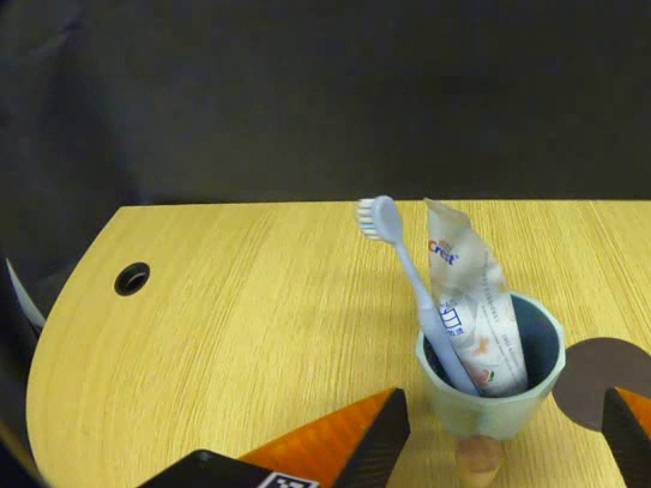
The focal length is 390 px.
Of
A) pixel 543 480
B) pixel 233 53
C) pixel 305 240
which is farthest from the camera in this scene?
pixel 305 240

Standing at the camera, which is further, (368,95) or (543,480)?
(368,95)

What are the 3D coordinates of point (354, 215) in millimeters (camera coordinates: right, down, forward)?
(35, -39, 465)

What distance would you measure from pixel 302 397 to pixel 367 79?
0.317 metres

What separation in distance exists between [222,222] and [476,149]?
34.5cm

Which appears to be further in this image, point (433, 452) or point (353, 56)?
point (353, 56)

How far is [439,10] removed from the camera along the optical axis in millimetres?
250

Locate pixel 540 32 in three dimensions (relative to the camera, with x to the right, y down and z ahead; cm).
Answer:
(15.5, -20.2, 23.4)

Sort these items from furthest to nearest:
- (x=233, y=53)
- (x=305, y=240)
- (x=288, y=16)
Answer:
(x=305, y=240)
(x=233, y=53)
(x=288, y=16)

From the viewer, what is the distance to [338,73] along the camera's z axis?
1.071 feet

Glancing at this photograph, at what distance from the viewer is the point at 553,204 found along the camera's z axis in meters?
0.393

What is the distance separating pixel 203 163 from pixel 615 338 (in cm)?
50.5

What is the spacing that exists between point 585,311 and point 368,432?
27.5 centimetres

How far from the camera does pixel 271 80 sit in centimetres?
35.0

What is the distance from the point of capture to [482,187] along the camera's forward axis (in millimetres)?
396

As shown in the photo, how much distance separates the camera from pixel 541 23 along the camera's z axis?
0.745 feet

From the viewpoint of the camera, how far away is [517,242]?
0.366 m

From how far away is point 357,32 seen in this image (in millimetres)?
287

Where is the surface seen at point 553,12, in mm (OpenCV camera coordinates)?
(157, -217, 215)

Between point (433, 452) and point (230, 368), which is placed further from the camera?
point (230, 368)

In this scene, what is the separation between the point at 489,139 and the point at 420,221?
0.136 metres

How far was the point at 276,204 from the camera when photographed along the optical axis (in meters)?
0.519

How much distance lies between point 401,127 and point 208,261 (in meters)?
0.289
